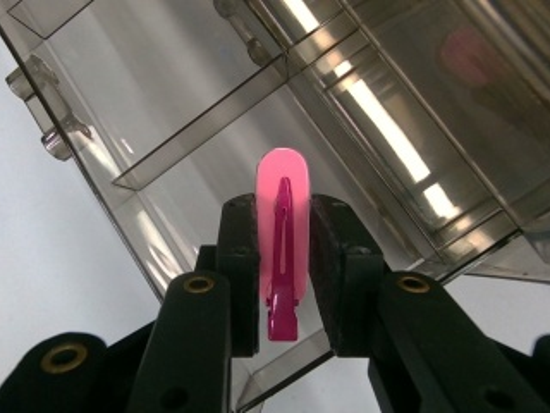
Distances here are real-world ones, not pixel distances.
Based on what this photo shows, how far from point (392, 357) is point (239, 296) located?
0.03 meters

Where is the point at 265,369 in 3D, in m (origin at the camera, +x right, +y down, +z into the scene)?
(-0.003, 0.048, 0.109)

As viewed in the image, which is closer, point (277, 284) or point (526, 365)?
point (526, 365)

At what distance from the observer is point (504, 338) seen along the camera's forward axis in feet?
0.47

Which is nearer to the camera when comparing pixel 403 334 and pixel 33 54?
pixel 403 334

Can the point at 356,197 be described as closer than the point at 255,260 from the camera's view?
No

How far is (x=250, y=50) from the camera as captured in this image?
0.16 meters

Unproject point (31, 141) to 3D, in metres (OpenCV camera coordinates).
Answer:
(-0.112, -0.030, 0.165)

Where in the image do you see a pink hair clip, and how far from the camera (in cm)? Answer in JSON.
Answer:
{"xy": [282, 246], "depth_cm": 9.2}

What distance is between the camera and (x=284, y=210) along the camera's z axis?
0.09 metres

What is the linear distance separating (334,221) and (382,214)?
0.238 feet

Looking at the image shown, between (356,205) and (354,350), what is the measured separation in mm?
82

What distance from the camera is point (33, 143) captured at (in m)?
0.17

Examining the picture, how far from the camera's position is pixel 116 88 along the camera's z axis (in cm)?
16.7

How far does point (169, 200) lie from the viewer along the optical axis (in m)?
0.16

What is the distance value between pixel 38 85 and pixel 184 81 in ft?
0.22

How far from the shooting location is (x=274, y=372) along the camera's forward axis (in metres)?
0.09

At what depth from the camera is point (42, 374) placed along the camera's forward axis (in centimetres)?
5.2
